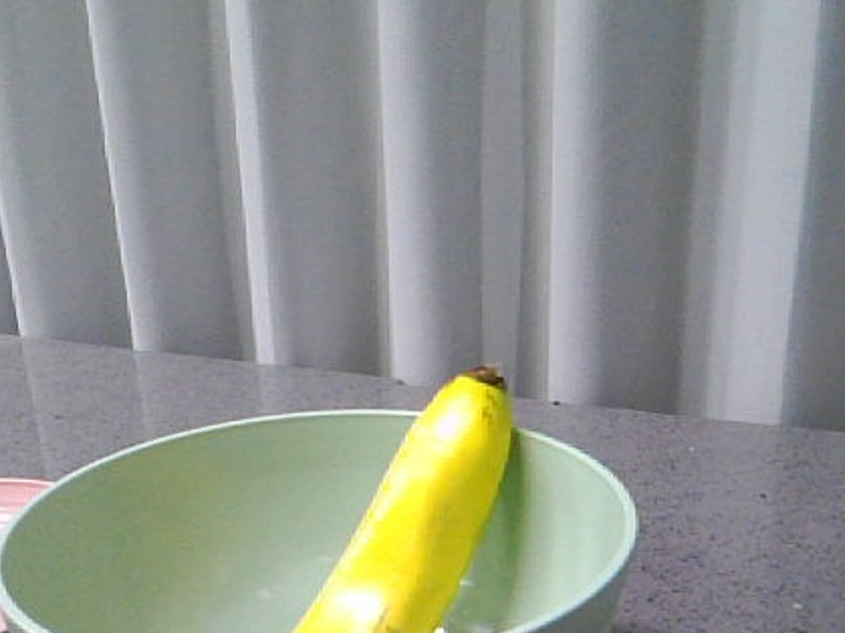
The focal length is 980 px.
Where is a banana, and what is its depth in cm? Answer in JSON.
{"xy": [392, 585], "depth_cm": 33.4}
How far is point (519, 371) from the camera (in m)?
0.769
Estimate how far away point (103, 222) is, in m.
0.897
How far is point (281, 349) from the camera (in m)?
0.847
